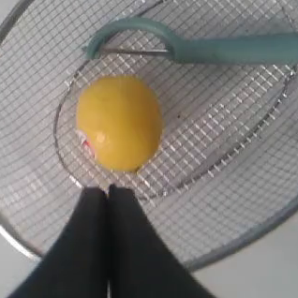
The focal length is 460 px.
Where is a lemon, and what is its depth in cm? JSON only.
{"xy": [118, 123], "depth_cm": 29.1}
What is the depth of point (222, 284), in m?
0.322
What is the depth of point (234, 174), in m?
0.332
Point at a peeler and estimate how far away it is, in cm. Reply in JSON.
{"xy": [224, 47], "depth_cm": 33.2}
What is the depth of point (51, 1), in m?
0.325
